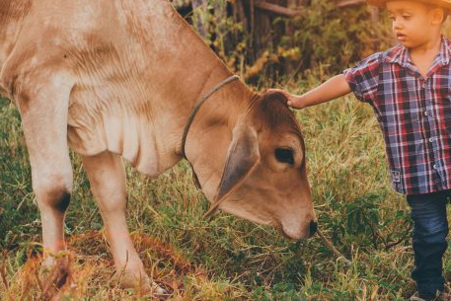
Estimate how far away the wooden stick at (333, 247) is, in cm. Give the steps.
Edge pixels: (316, 231), (349, 264)
True size ≈ 20.5 cm
Size in the image = √((349 - 316)² + (264 - 231)²) = 47 px
Focal length ≈ 830 px
Depth = focal length · true size / size in the image = 830 · 20.5 / 47 = 362.0 cm
